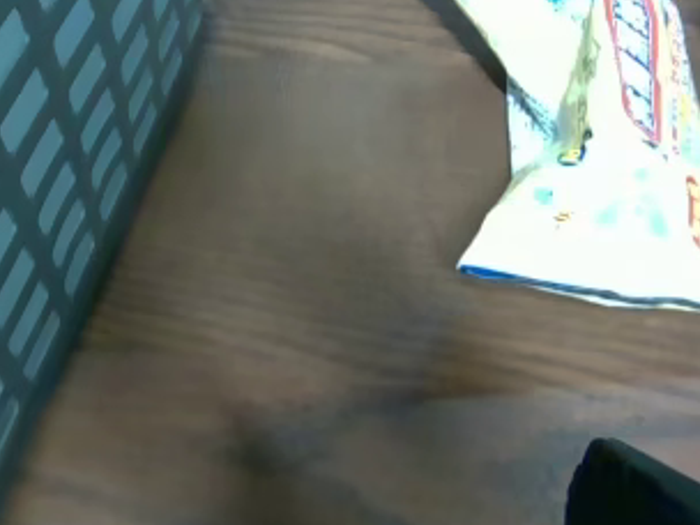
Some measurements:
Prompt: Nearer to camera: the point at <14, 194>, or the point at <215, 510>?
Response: The point at <14, 194>

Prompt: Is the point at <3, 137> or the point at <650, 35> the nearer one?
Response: The point at <3, 137>

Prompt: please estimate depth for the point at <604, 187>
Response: 31.0 cm

